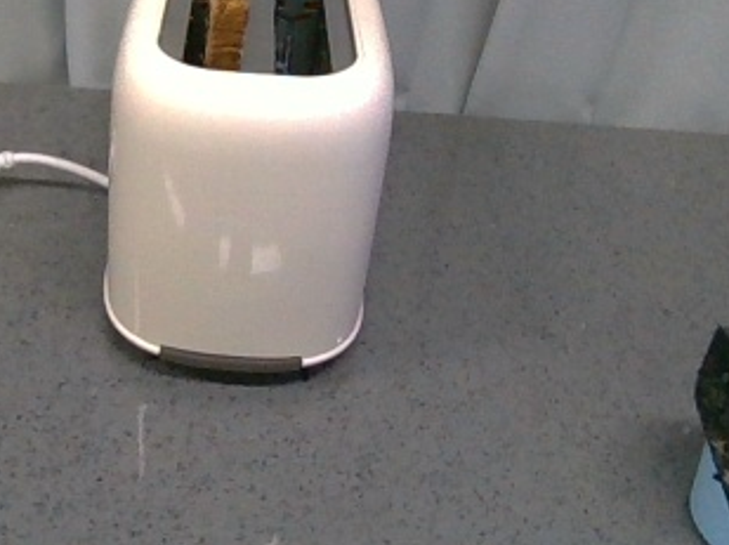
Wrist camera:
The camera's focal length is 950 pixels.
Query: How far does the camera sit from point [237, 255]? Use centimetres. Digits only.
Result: 42.4
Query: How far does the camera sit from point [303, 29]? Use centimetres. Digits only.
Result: 52.9
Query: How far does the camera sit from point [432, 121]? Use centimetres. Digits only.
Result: 72.5
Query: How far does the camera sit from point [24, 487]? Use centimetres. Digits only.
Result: 40.6
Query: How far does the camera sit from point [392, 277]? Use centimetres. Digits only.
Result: 56.6
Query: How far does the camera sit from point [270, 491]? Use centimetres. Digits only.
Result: 43.0
